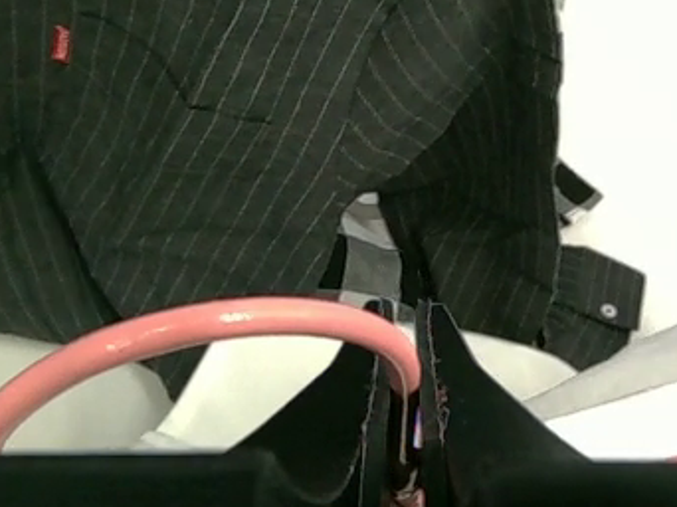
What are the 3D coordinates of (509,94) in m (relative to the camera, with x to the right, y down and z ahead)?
(0.090, -0.084, 0.397)

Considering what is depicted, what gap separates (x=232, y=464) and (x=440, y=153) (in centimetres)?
44.8

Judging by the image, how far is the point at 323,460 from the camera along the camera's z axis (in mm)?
76

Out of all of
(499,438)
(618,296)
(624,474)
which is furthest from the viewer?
(618,296)

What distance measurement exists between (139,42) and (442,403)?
0.287 metres

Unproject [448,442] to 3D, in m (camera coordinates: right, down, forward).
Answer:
(0.012, 0.020, 0.081)

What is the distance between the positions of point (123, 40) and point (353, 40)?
10.1 cm

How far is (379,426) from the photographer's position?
0.088m

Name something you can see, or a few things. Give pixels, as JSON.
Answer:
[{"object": "pink hanger", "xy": [181, 333]}]

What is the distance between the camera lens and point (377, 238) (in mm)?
517

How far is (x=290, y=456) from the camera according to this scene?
0.258 feet

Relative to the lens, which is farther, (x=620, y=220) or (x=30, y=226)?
(x=620, y=220)

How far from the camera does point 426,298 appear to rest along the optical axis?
0.503 m

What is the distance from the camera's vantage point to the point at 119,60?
0.352 meters

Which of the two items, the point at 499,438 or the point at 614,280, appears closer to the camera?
the point at 499,438

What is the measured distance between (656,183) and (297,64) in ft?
1.423

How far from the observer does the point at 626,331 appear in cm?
55.6

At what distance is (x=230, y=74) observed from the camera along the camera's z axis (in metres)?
0.329
